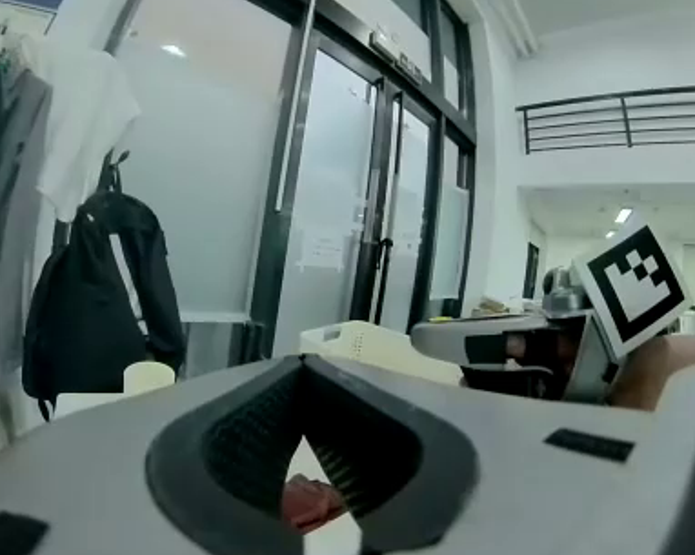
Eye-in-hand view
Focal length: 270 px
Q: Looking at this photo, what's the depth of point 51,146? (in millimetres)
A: Point 51,146 sits about 343mm away.
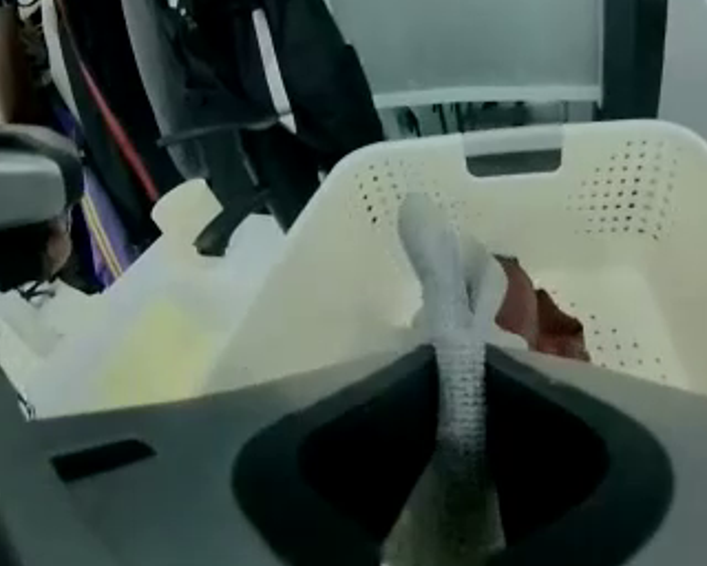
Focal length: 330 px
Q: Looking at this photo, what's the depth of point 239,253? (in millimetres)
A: Point 239,253 sits about 466mm away.
